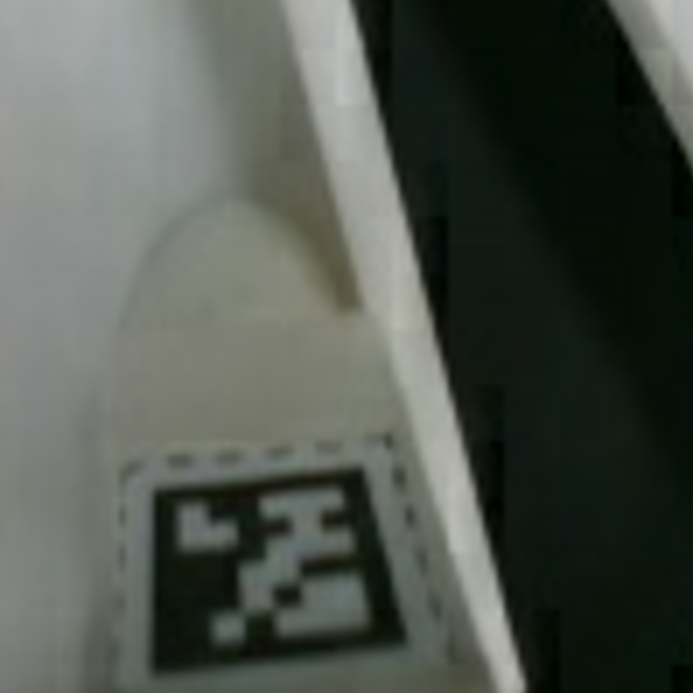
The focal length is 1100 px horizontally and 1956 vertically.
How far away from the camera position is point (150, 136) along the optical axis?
14.7cm

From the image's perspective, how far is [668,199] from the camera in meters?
0.157

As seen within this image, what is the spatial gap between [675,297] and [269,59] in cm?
6.0

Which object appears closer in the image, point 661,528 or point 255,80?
point 255,80

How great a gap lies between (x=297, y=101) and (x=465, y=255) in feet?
0.087

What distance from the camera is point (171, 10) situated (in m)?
0.144

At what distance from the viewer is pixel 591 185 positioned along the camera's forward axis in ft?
0.508

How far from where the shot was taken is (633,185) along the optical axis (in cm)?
15.6

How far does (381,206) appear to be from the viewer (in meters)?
0.151

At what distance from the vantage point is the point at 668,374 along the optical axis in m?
0.162

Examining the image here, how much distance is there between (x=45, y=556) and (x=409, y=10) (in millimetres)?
67

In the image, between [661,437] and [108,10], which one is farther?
[661,437]

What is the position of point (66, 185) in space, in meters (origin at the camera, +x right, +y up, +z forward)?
(-0.038, 0.012, 0.147)

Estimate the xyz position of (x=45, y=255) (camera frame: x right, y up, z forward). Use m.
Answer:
(-0.041, 0.007, 0.149)

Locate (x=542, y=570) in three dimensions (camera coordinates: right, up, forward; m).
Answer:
(0.029, -0.018, 0.167)

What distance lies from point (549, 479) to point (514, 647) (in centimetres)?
1.5

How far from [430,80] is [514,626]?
0.161 ft

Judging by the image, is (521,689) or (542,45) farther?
(521,689)

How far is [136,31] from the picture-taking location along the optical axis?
0.144m

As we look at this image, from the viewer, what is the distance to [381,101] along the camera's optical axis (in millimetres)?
149

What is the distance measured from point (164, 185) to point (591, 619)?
73mm
